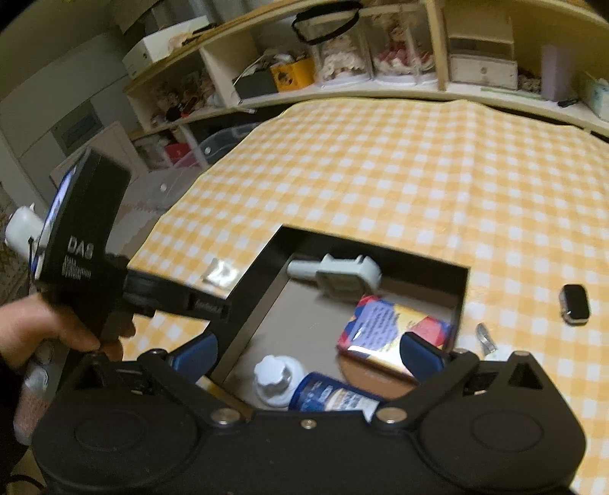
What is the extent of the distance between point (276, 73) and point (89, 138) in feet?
5.784

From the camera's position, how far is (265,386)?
22.3cm

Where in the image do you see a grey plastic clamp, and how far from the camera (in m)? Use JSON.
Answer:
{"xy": [343, 272], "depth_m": 0.264}

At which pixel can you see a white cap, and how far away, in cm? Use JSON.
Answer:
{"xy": [274, 373], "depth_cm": 22.9}

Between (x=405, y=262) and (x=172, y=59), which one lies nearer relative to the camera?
(x=405, y=262)

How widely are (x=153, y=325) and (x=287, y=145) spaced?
16.09 inches

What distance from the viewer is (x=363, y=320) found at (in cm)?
25.3

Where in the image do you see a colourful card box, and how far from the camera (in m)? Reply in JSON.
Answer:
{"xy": [385, 324], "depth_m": 0.245}

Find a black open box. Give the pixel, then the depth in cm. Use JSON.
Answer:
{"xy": [463, 293], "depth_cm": 21.2}

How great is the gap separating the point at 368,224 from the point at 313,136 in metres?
0.273

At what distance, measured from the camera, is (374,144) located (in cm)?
45.8

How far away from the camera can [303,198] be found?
0.420 metres

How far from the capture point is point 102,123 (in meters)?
1.517

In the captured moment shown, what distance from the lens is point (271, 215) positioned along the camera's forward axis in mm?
417

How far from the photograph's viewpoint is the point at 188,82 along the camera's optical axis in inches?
42.22

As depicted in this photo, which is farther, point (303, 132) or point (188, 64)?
point (188, 64)

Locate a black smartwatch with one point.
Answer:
(575, 304)

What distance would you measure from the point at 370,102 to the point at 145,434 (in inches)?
26.55

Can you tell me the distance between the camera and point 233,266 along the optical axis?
375 millimetres

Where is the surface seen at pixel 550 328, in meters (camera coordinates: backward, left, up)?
(-0.209, -0.249, -0.067)

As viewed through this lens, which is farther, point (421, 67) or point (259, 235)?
point (421, 67)

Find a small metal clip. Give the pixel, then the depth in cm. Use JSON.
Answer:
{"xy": [485, 337], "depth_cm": 23.4}

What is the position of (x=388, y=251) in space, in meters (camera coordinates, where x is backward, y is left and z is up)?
(-0.254, -0.071, 0.012)
